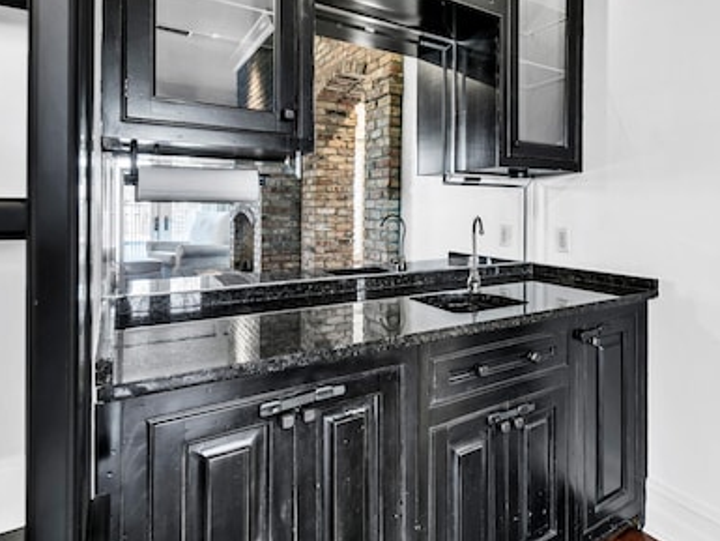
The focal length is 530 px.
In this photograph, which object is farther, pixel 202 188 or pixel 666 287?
pixel 666 287

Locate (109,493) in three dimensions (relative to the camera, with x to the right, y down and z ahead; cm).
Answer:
(-48, 43, 118)

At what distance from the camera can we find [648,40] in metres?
1.97

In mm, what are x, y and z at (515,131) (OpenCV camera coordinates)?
(647, -575, 2072)

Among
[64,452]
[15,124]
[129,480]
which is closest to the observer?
[64,452]

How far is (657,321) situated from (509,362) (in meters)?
0.84

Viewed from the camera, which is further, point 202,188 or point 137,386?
point 202,188

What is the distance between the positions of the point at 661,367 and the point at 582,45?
1.47 metres

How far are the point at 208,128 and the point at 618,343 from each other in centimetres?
166

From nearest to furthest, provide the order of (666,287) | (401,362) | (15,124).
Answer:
(15,124), (401,362), (666,287)

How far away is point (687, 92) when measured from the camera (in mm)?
1841

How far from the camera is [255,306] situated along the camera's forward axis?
1858 mm

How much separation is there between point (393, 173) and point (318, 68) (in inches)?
21.9

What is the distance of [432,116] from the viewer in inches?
91.5

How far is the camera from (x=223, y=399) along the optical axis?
4.22ft

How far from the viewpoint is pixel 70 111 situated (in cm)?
46

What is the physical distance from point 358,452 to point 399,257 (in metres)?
1.06

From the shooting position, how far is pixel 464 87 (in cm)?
224

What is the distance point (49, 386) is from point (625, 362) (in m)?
2.05

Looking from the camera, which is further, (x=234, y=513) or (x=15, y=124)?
(x=234, y=513)

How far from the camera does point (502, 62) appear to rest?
6.61ft

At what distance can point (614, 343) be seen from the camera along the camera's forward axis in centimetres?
197

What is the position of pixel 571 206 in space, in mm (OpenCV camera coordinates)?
(1010, -303, 2369)
